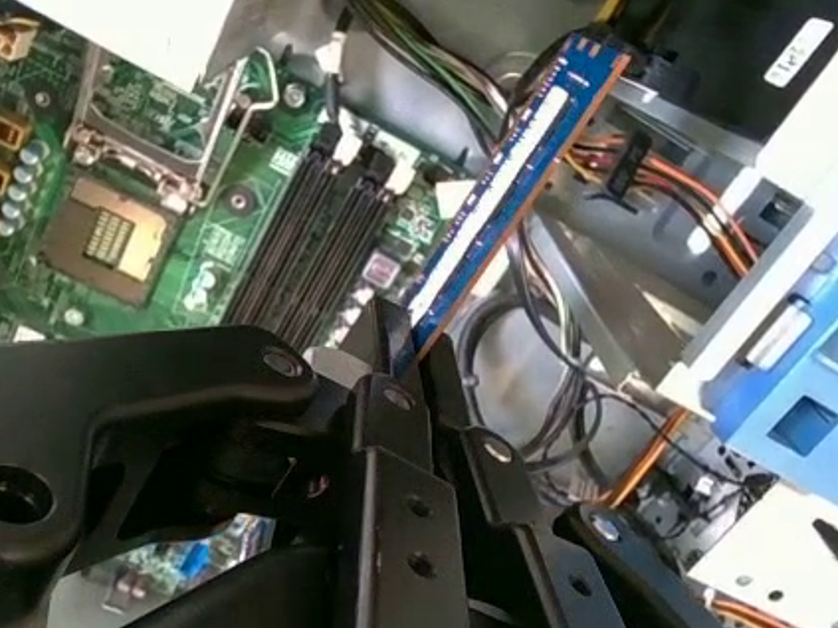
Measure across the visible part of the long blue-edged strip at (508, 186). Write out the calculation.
Real size ≈ 6.0 cm
Opposite edges: (415, 327), (602, 45)
Size in the image = √((602 - 415)² + (327 - 45)²) = 338 px
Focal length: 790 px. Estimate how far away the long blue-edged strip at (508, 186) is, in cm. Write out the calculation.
Depth = focal length · real size / size in the image = 790 · 6.0 / 338 = 14.0 cm
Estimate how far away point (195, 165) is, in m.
0.28
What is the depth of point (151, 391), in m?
0.09
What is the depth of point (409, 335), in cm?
15.0
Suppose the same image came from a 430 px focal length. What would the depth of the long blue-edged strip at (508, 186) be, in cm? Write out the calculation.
Depth = focal length · real size / size in the image = 430 · 6.0 / 338 = 7.6 cm
